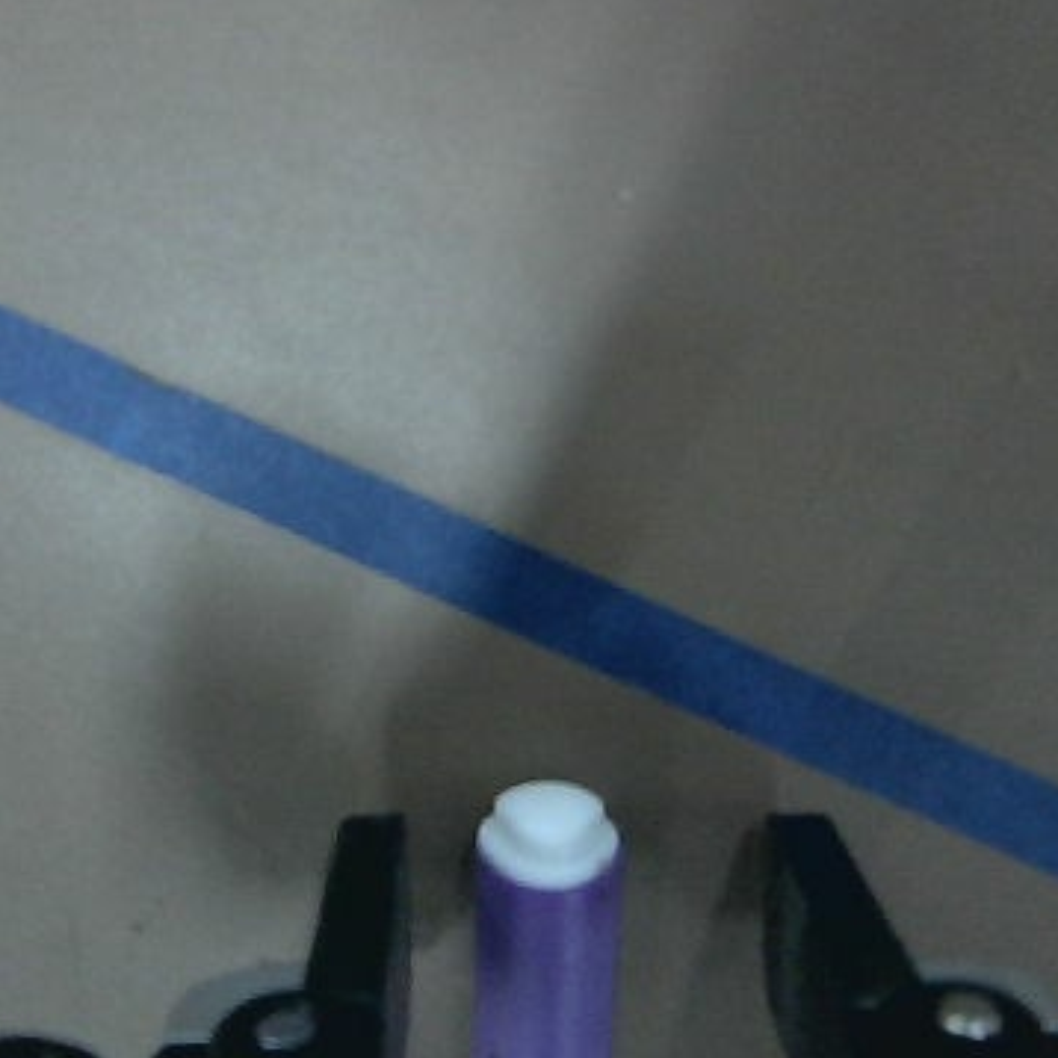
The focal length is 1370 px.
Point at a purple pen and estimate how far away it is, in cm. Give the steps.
Pixel: (545, 843)
Edge pixels: (475, 943), (617, 945)
Span in pixels = √((617 - 475)² + (945 - 943)²) = 142 px
Physical span ≈ 1.5 cm
Depth = focal length · physical span / span in pixels = 1370 · 1.5 / 142 = 14.5 cm
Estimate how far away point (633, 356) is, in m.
0.147
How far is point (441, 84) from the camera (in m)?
0.142
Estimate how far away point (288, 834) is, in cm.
15.8
